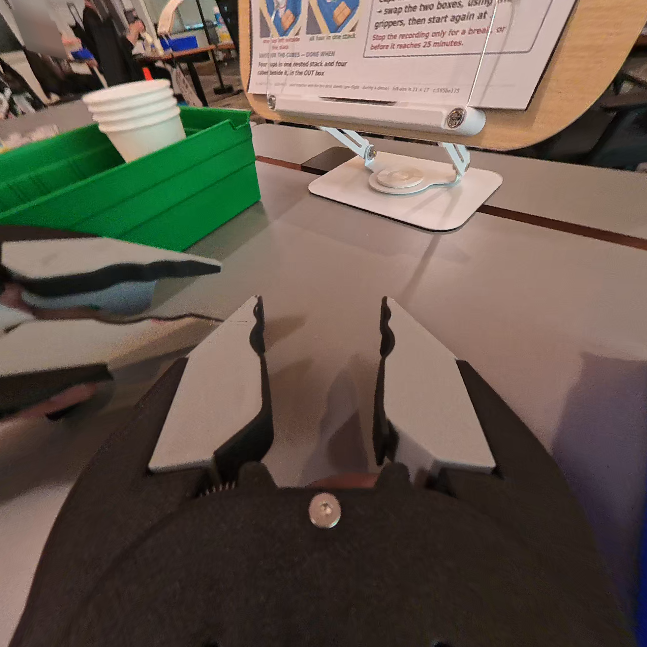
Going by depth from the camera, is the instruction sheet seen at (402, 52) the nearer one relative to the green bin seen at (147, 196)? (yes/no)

yes

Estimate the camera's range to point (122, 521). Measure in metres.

The camera is 0.051 metres from point (122, 521).

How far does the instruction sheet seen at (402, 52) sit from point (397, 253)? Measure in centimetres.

About 15.6 centimetres.

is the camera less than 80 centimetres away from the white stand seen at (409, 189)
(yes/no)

yes

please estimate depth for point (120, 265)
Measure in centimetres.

It's about 15.2 centimetres away.

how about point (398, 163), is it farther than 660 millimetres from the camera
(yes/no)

no

